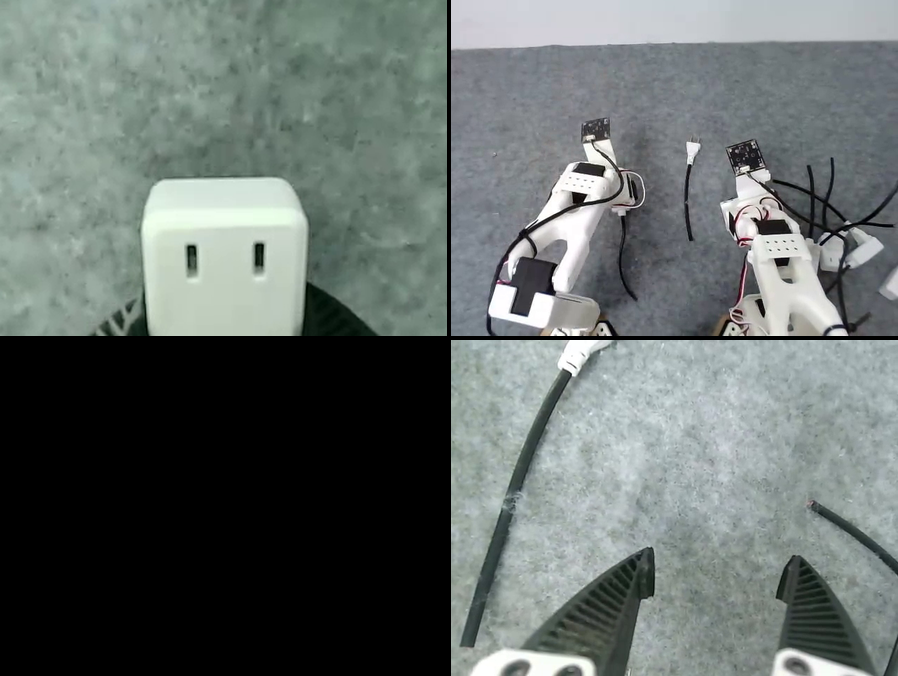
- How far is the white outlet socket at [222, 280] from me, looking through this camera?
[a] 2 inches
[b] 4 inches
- [b]
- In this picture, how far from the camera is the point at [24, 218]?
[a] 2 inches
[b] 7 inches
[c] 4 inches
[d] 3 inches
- [c]
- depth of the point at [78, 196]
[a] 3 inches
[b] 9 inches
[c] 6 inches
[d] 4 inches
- [d]
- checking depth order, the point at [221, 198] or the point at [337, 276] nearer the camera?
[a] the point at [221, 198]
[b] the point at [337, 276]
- [a]
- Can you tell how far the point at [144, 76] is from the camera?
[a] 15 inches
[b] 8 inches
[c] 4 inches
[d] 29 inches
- [c]
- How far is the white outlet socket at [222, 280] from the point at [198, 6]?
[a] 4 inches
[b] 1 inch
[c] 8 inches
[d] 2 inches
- [d]
